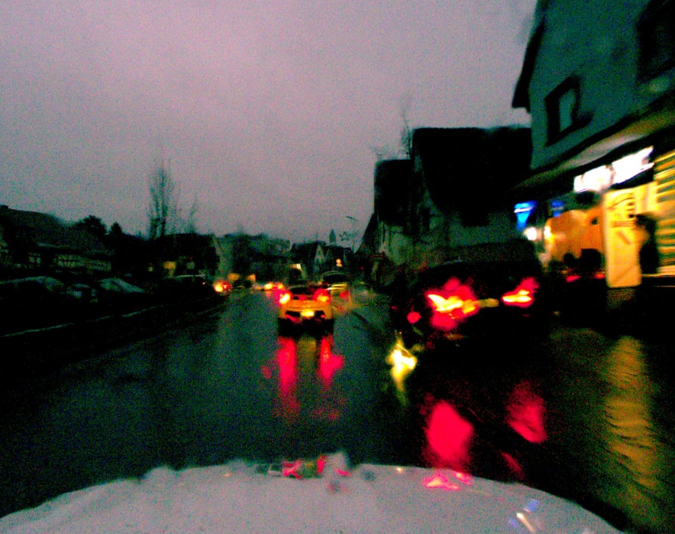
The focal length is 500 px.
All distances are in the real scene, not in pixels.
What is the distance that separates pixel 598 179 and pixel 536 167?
138 cm

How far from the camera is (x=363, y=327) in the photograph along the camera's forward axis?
15.5m

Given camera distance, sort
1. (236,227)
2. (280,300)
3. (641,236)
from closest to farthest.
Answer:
(641,236) < (280,300) < (236,227)

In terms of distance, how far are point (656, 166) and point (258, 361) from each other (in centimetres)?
805

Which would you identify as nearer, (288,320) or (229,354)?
(229,354)

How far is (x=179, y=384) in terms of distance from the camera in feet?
23.4

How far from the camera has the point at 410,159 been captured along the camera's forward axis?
45.3ft

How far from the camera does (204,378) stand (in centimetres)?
743

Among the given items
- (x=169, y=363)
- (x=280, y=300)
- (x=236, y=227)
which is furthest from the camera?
(x=236, y=227)

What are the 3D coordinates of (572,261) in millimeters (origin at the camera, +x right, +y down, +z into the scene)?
(5692, -127, 12981)

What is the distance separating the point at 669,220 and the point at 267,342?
842cm

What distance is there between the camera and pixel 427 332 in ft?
28.9

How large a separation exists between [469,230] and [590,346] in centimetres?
1816

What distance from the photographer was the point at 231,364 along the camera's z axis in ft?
28.9

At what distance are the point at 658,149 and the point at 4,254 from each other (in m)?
45.1

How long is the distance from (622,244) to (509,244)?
53.1 ft

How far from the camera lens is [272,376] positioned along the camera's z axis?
7.70m

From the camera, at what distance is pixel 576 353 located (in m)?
8.68

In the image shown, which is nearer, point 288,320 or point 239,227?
point 288,320

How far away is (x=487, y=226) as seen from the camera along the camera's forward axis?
1063 inches

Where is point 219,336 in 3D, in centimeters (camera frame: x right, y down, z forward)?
(-335, 189, 1345)

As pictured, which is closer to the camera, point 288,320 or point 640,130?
point 640,130

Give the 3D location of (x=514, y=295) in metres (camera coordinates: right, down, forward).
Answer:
(2.89, 0.48, 8.71)
